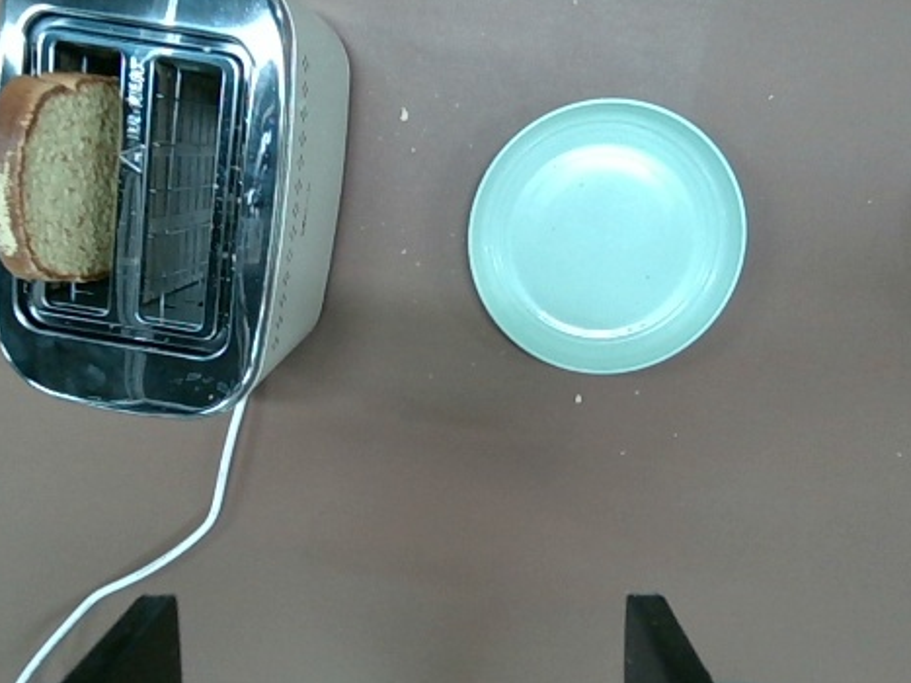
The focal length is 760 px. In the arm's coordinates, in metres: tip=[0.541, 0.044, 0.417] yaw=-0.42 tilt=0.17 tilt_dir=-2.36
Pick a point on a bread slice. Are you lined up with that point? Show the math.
Bread slice: pixel (53, 145)
Spot straight below the gripper: (471, 275)
Gap right in the picture ≈ -0.193 m
Gap up in the picture ≈ 0.100 m
Picture right, in the arm's axes = (cos(yaw), sin(yaw)) = (cos(-0.42), sin(-0.42)) = (0.913, -0.408)
Picture up, in the arm's axes = (-sin(yaw), cos(yaw)) = (0.408, 0.913)
Move = gap right × picture right + gap up × picture up = -0.193 × (0.913, -0.408) + 0.100 × (0.408, 0.913) = (-0.135, 0.170) m
New position = tip + move = (0.541, 0.044) + (-0.135, 0.170) = (0.406, 0.214) m
Distance to move = √((-0.135)² + 0.170²) = 0.217 m
Lined up (within 0.02 m)? 0.217 ≥ 0.02, so no
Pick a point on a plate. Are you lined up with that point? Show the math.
Plate: pixel (609, 209)
Spot straight below the gripper: (471, 275)
Gap right in the picture ≈ 0.102 m
Gap up in the picture ≈ 0.043 m
Picture right, in the arm's axes = (cos(yaw), sin(yaw)) = (cos(-0.42), sin(-0.42)) = (0.913, -0.408)
Picture up, in the arm's axes = (-sin(yaw), cos(yaw)) = (0.408, 0.913)
Move = gap right × picture right + gap up × picture up = 0.102 × (0.913, -0.408) + 0.043 × (0.408, 0.913) = (0.111, -0.002) m
New position = tip + move = (0.541, 0.044) + (0.111, -0.002) = (0.652, 0.042) m
Distance to move = √(0.111² + (-0.002)²) = 0.111 m
Lined up (within 0.02 m)? 0.111 ≥ 0.02, so no
